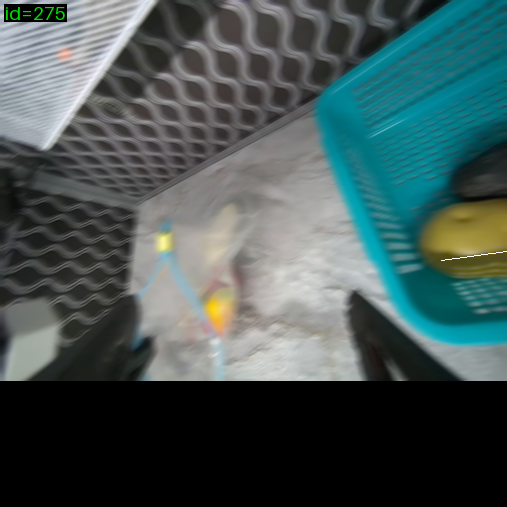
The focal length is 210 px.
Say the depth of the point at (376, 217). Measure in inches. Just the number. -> 9.0
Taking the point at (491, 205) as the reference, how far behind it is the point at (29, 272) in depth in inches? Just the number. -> 12.0
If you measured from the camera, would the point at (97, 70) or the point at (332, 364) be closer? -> point at (97, 70)
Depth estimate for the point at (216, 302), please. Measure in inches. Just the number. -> 13.0
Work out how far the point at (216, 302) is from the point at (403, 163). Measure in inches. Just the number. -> 13.0
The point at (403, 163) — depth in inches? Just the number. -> 11.7
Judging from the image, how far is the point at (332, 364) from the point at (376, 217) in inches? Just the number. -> 7.9
